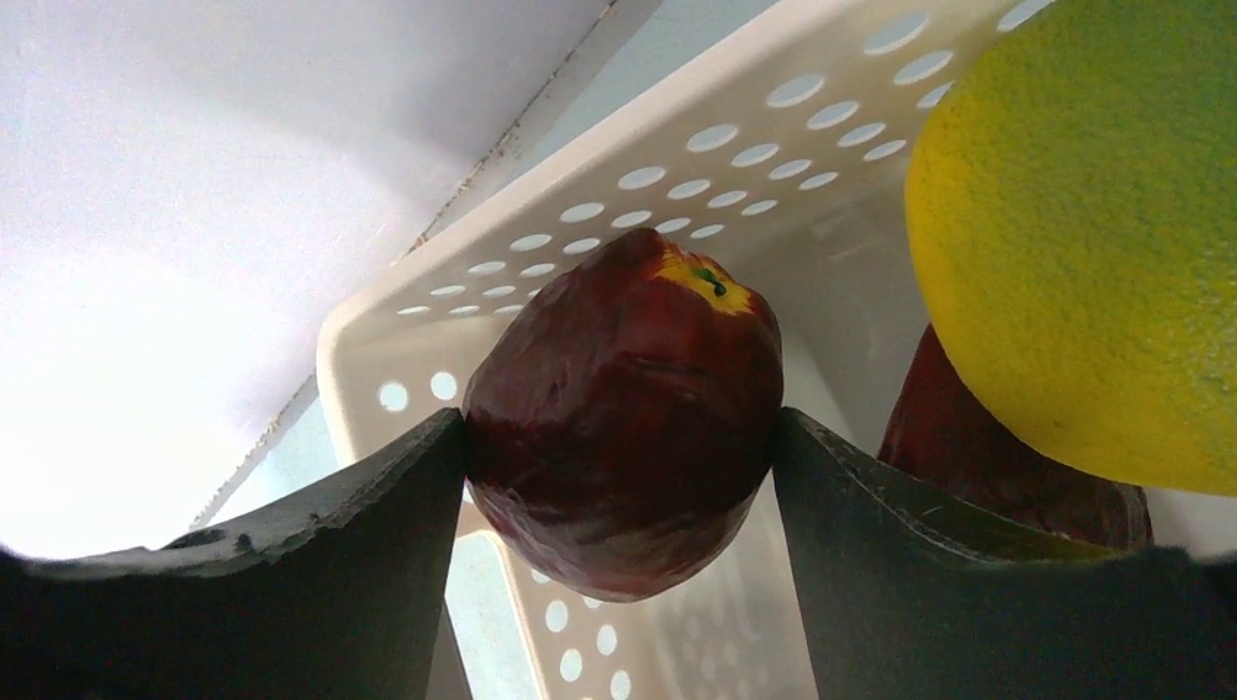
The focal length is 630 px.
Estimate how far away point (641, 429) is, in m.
0.11
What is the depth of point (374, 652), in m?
0.09
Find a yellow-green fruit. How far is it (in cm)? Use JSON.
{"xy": [1094, 219], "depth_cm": 7.5}
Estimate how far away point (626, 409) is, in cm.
11.0
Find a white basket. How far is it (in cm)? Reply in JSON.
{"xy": [613, 191], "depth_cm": 12.1}
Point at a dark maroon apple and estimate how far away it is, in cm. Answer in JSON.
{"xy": [627, 423], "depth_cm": 11.0}
